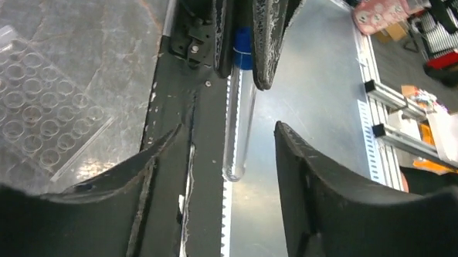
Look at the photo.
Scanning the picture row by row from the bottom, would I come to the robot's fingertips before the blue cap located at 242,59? yes
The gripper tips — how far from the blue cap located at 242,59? 1.6 inches
